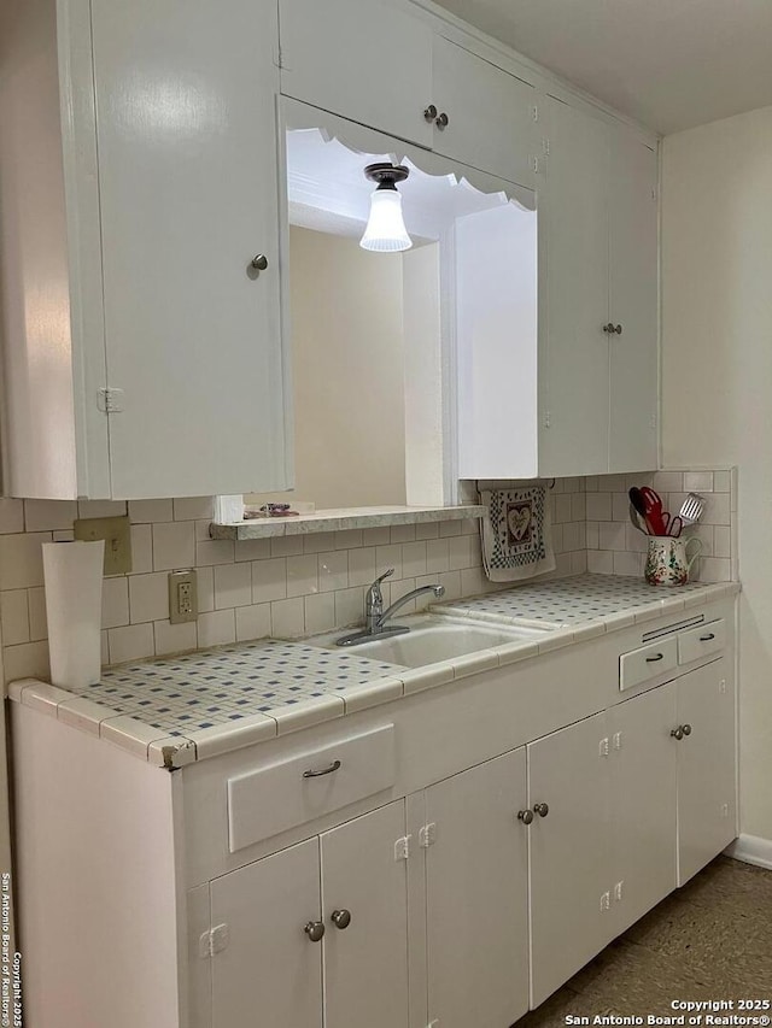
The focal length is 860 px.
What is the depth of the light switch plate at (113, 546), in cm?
183.9
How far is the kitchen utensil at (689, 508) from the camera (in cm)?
297.5
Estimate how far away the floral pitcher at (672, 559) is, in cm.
290.2
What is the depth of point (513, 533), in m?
2.85
